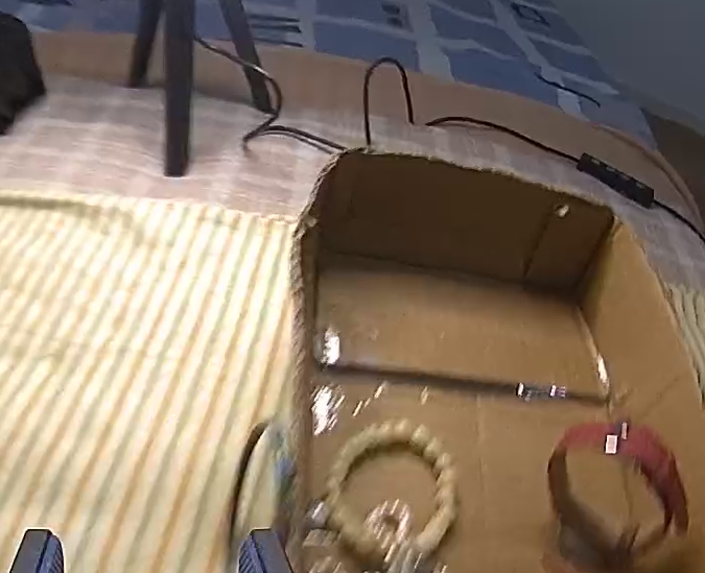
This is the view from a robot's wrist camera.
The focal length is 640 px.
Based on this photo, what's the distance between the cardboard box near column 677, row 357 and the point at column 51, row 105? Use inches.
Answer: 16.9 inches
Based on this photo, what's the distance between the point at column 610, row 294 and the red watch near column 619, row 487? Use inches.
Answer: 4.0 inches
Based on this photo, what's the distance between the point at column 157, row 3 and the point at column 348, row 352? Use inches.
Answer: 11.3 inches
